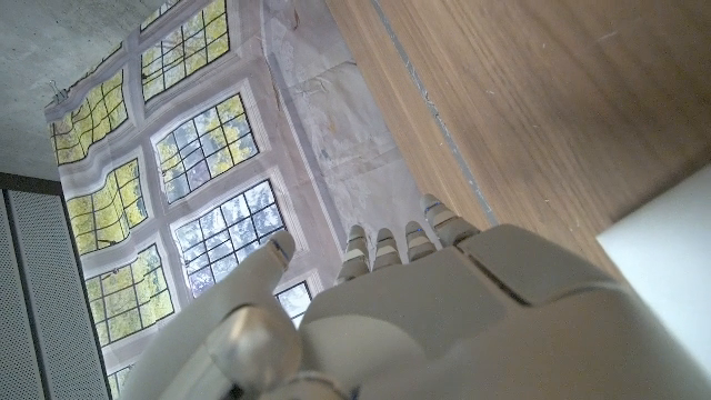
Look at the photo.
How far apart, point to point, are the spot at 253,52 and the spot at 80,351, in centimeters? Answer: 88.9
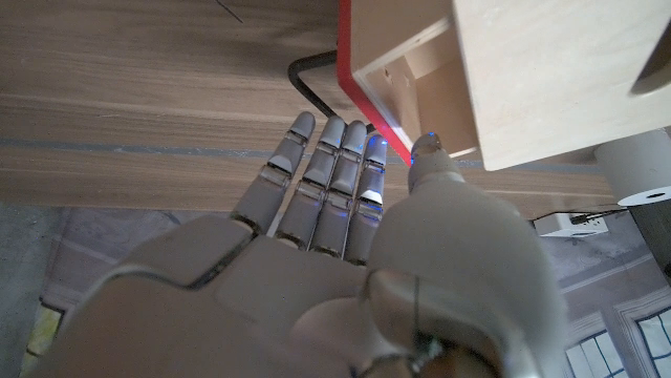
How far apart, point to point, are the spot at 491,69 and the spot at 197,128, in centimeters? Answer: 32.5
